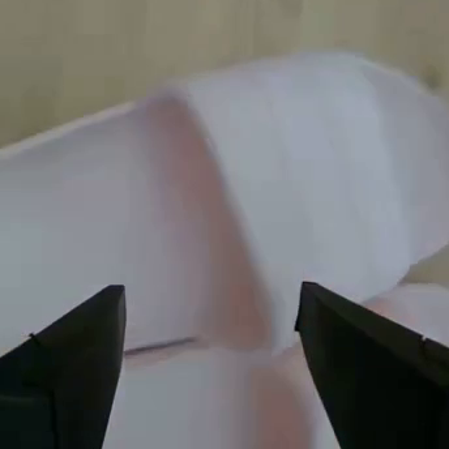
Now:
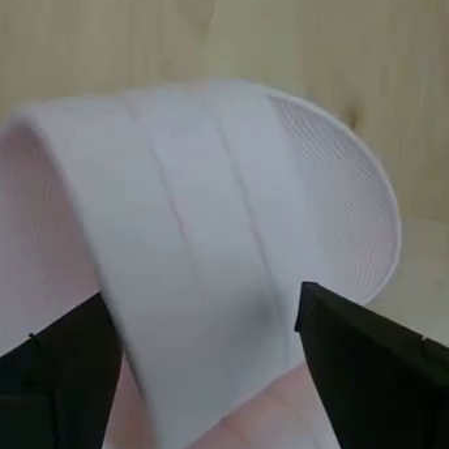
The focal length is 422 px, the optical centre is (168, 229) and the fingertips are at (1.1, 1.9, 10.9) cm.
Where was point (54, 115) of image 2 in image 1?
[202, 88]
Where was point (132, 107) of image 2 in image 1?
[261, 81]
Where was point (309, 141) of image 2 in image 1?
[396, 107]
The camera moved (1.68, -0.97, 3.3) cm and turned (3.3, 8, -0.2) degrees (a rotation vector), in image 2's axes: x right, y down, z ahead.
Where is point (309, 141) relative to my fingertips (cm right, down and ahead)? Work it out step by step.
In image 1: (396, 107)
Lens distortion: small
Corrected for the turn = (396, 107) rotated by (-3.3, -8, 0.2) degrees = (323, 140)
Parallax in x = 323 - 309 = 14 px
Pixels from centre = 323 - 168 = 155 px
Depth = (focal length * move right - pixels from centre * move ahead) / parallax = (422 * 1.68 - 155 * 3.3) / 14 = (708.96 - 511.5) / 14 = 197.46 / 14 = 14.1 cm
Right of the camera = (x - centre x) * depth / focal length = (309 - 168) * 14.1 / 422 = 4.7 cm
Down from the camera = (y - centre y) * depth / focal length = (141 - 229) * 14.1 / 422 = -2.9 cm
Offset = (right, down, depth) - fingertips = (4.7, -2.9, 14.1) - (1.1, 1.9, 10.9) = (3.6, -4.8, 3.2) cm
Between the fingers? no
